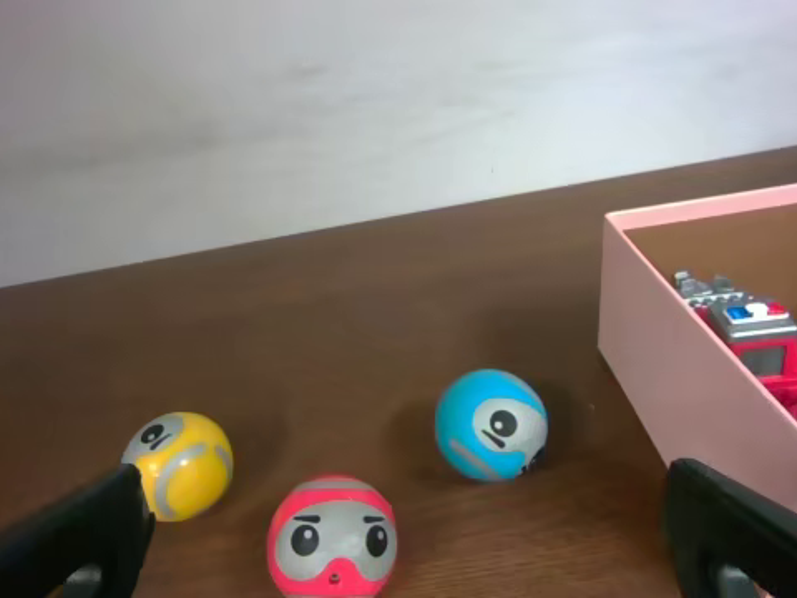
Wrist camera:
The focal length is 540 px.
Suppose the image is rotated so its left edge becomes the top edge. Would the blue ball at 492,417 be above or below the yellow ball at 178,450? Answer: below
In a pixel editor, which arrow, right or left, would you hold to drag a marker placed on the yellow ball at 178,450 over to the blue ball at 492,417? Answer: right
